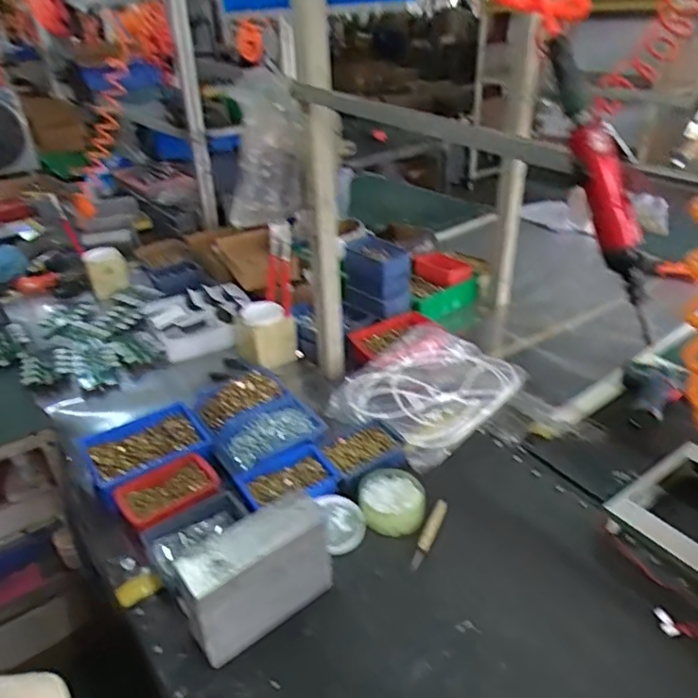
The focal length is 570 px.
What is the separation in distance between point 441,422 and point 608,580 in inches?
15.08

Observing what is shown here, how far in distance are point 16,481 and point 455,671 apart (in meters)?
1.004

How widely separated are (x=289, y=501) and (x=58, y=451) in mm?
656

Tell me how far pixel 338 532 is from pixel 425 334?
0.506m

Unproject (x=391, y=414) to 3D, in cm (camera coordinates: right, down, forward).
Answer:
(8.0, 12.5, 107.3)

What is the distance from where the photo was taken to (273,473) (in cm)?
93.2

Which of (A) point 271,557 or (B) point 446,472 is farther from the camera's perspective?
(B) point 446,472

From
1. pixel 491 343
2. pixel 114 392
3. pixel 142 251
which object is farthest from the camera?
pixel 142 251

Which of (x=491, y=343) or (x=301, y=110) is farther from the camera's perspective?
(x=491, y=343)

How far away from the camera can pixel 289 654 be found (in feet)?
2.341

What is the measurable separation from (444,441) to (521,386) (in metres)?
0.236

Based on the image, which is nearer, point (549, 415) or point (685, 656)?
point (685, 656)

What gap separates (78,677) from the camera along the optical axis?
56.60 inches

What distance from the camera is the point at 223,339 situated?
4.333 feet

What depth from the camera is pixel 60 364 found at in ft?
4.287

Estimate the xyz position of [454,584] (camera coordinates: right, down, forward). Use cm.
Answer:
(14.7, 32.8, 78.7)

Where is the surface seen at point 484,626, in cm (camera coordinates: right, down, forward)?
(17.7, 36.2, 73.7)

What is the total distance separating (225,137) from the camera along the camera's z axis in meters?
1.733

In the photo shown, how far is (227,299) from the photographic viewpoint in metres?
1.481

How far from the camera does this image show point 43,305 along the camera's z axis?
1530 millimetres

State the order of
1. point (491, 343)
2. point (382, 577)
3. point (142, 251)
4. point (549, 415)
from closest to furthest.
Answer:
point (382, 577) < point (549, 415) < point (491, 343) < point (142, 251)

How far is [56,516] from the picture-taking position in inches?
49.38

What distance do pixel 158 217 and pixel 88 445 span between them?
1246mm
